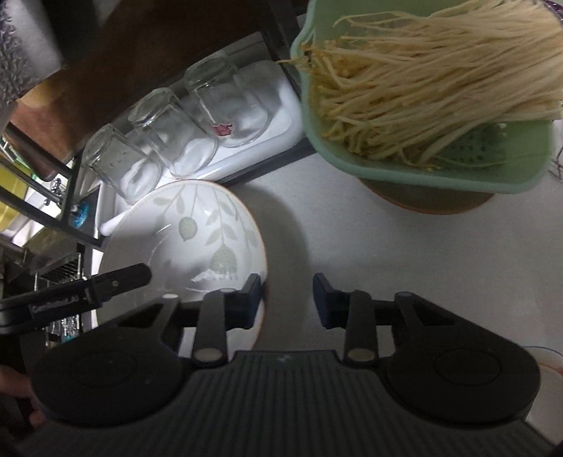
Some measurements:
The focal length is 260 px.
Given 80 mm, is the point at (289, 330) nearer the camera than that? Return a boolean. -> false
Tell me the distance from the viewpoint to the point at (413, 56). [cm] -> roughly 9.9 cm
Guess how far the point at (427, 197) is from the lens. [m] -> roughly 0.124 m
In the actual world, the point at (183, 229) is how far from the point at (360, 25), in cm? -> roughly 21.3 cm
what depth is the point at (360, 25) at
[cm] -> roughly 11.2 cm
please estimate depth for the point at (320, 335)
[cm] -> roughly 17.2 cm
